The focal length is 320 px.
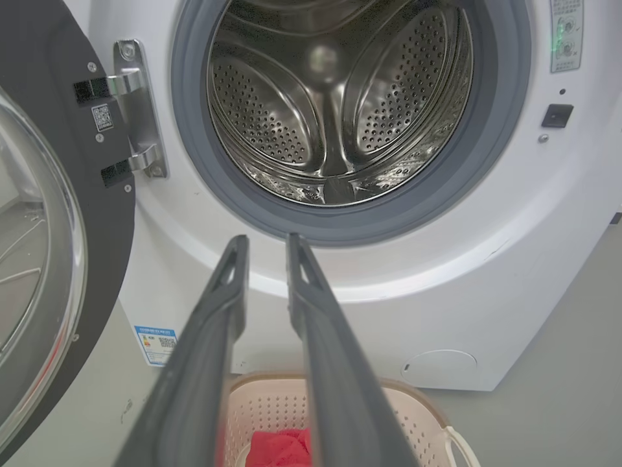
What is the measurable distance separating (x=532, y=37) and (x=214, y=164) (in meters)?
0.32

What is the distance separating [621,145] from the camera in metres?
0.32

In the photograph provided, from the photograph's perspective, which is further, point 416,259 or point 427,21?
point 427,21

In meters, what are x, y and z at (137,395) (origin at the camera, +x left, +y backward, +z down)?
(0.307, -0.535, 0.288)

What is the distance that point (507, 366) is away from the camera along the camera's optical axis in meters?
0.54

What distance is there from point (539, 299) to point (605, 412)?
1.083ft

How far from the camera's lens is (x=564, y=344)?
69.4cm

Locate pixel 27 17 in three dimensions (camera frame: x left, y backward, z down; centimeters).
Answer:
(19.1, -18.5, -14.7)

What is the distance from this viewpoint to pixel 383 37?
61.8 cm

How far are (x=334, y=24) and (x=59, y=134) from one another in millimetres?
539

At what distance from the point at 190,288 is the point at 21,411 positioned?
262 mm

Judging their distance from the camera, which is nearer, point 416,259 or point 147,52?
point 147,52

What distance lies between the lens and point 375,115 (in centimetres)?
69.8

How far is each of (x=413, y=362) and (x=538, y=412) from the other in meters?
0.25

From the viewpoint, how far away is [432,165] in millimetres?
410

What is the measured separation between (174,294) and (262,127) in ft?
1.41

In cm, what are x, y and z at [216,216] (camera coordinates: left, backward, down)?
(12.0, -39.3, -2.0)

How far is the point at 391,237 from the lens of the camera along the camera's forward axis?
411 millimetres

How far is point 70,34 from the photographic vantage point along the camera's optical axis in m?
0.21

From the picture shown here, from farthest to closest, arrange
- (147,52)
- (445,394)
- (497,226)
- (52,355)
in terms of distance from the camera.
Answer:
1. (445,394)
2. (497,226)
3. (147,52)
4. (52,355)

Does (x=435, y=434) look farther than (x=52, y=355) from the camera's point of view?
Yes

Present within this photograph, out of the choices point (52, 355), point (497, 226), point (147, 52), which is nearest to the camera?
point (52, 355)

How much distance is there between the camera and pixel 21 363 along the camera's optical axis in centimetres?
20.7
